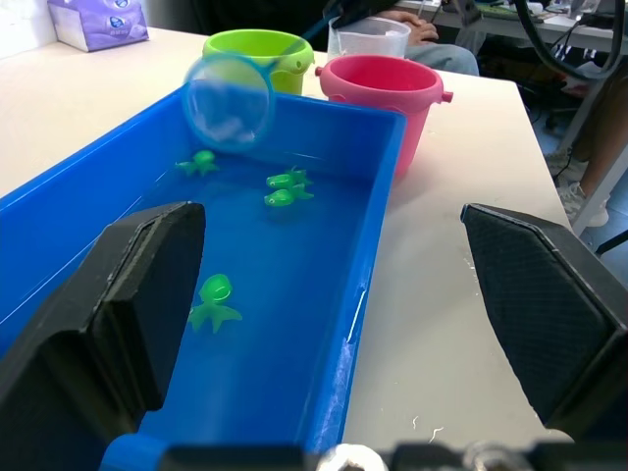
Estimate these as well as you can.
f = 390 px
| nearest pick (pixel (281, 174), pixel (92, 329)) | pixel (92, 329) |
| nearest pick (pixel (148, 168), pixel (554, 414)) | pixel (554, 414) |
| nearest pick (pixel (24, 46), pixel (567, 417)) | pixel (567, 417) |
